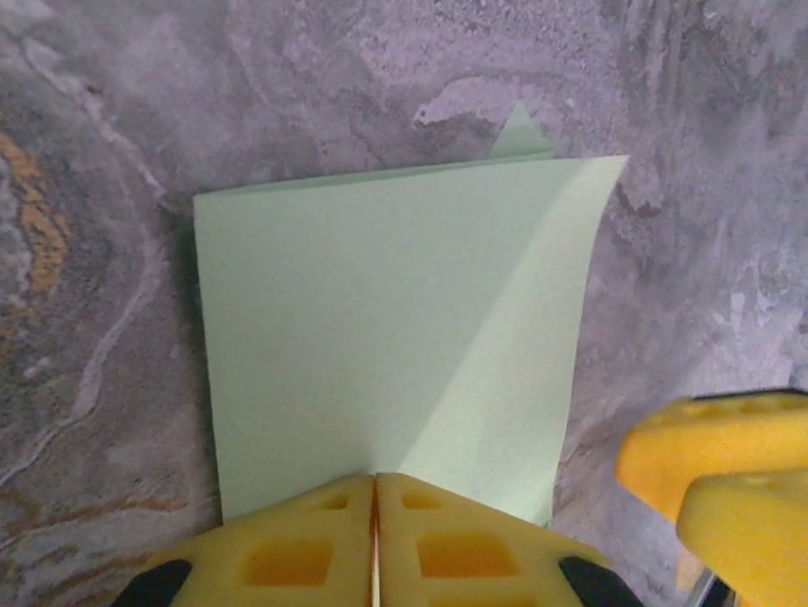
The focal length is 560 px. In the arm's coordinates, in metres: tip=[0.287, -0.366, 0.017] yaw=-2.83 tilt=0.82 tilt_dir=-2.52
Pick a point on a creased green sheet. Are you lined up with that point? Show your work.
Creased green sheet: pixel (385, 316)
Going straight down, the gripper lands at: (359, 497)
Offset right in the image ~ 0.006 m
Offset up in the image ~ 0.031 m
Image right, in the arm's axes = (cos(yaw), sin(yaw)) = (cos(-2.83), sin(-2.83)) = (-0.952, -0.307)
Image up, in the arm's axes = (-sin(yaw), cos(yaw)) = (0.307, -0.952)
Move = offset right * image right + offset up * image up = 0.006 * (-0.952, -0.307) + 0.031 * (0.307, -0.952) = (0.004, -0.031) m
Target = tip + move = (0.287, -0.366) + (0.004, -0.031) = (0.291, -0.397) m
Distance to move = sqrt(0.004**2 + (-0.031)**2) = 0.031 m
Lined up (within 0.02 m)? 0.031 >= 0.02, so no
